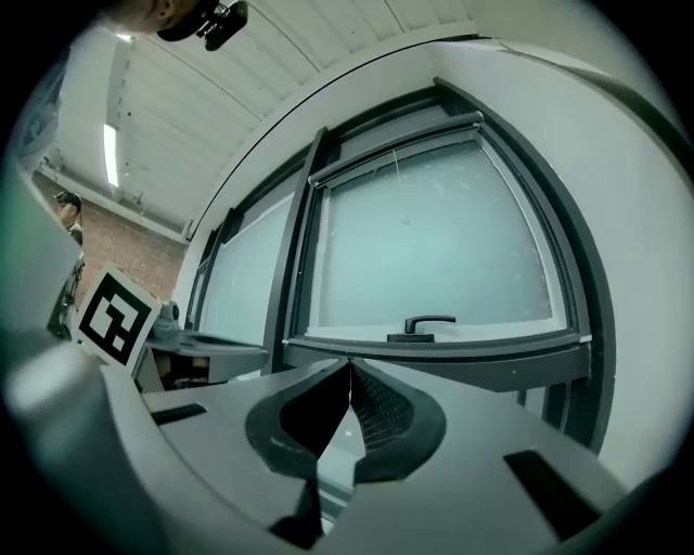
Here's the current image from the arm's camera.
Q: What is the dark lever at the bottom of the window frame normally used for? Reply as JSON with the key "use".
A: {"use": "opening, closing and latching the window"}
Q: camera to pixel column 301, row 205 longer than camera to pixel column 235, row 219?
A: Nope
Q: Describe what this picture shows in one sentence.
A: A fisheye view past a gripper's jaws shows a dark-framed frosted window with a handle, pale walls and ceiling, a square black-and-white marker, and a person in the background by a brick wall.
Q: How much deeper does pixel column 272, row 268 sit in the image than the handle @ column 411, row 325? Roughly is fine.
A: Approximately 459 millimetres
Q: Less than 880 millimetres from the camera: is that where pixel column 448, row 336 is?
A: Yep
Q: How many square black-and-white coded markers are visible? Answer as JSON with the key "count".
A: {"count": 1}
